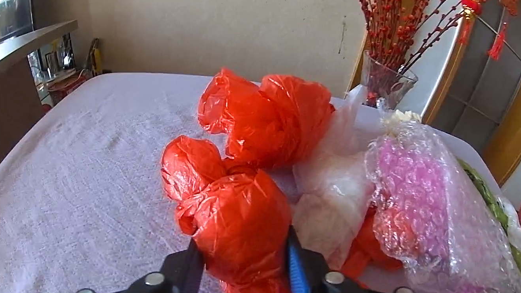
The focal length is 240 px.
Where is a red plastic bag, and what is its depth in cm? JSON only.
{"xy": [273, 124], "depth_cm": 13.5}
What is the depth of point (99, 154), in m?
0.190
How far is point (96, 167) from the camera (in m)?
0.179
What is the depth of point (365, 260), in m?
0.131
